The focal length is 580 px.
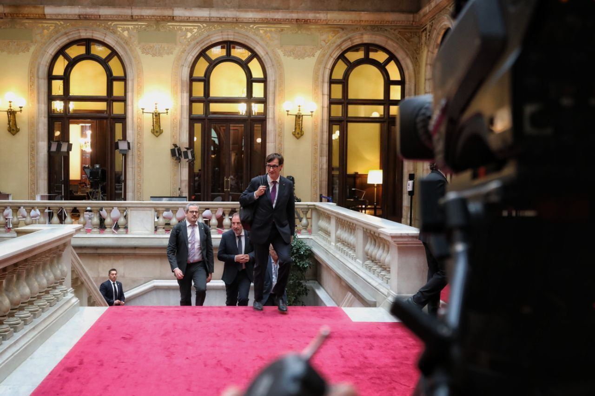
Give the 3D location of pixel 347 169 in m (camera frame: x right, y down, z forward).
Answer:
(1.42, -0.80, 16.41)

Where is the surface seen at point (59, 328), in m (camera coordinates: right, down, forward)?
(-2.18, 1.19, 5.29)

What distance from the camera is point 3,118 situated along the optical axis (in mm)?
15695

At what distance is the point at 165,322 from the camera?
5543 mm

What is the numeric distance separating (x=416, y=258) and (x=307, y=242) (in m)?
5.81

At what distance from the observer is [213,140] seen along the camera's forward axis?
16.2 meters

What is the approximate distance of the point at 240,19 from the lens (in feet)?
52.0

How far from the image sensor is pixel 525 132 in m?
0.77

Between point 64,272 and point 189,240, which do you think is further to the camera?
point 189,240

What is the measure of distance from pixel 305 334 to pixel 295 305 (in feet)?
17.2

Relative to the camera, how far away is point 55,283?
564cm

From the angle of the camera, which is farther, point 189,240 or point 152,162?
point 152,162

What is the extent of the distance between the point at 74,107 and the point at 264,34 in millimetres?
5640

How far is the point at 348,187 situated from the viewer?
1634cm

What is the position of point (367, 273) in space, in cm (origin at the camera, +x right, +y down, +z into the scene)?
(86, 93, 710)

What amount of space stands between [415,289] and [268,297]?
7.01ft

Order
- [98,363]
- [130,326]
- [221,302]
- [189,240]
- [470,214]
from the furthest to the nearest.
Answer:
[221,302]
[189,240]
[130,326]
[98,363]
[470,214]

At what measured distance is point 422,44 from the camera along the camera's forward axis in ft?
52.5

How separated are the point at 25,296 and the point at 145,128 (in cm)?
1163

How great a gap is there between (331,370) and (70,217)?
384 inches

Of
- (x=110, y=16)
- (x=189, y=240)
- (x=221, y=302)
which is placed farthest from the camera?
(x=110, y=16)

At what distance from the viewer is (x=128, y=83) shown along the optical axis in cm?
1580
